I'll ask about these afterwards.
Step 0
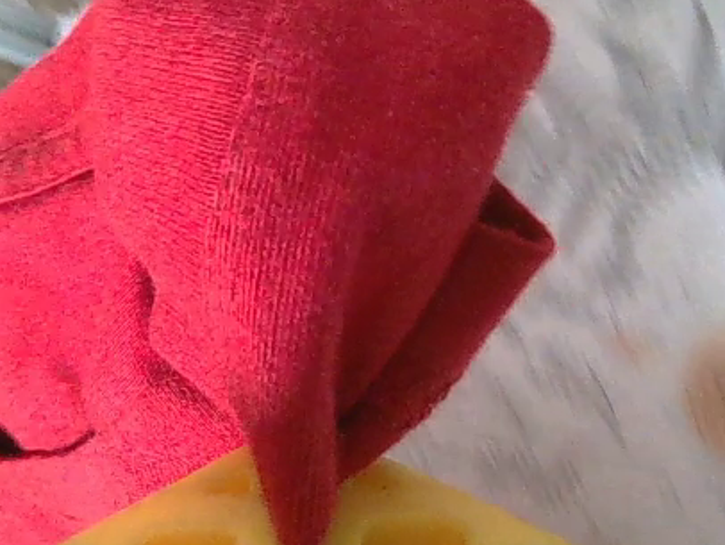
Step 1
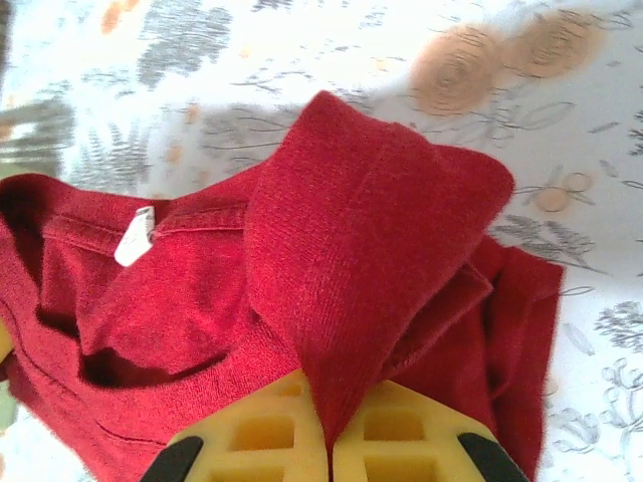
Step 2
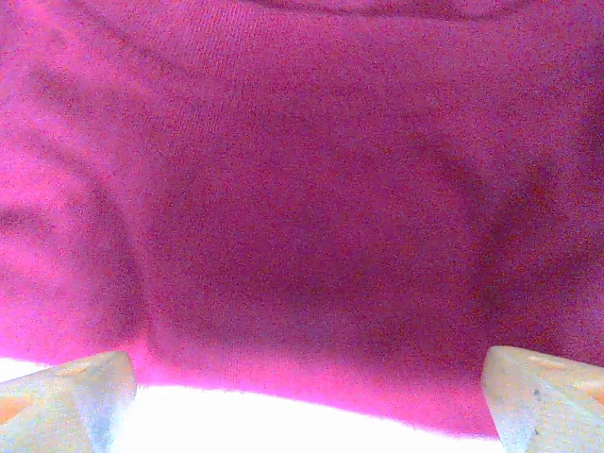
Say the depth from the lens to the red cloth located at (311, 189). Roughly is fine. 5 inches
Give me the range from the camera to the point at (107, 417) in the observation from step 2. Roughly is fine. 3 inches
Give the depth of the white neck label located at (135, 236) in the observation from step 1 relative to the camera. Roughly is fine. 5 inches
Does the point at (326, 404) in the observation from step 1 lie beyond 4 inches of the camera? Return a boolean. False
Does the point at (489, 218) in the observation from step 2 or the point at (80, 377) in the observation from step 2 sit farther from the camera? The point at (489, 218) in the observation from step 2
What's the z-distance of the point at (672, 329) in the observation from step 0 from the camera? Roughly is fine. 11 inches
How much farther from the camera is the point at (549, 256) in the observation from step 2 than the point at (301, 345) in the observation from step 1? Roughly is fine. 2 inches
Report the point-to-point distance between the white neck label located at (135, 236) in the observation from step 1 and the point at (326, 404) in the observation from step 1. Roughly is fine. 4 inches
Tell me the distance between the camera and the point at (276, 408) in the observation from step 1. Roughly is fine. 3 inches
